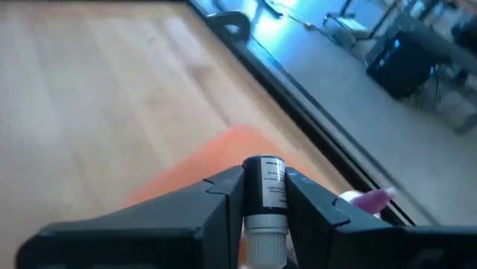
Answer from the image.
In this image, the depth of the dark white-capped food coloring bottle at column 265, row 186 is roughly 0.093 m.
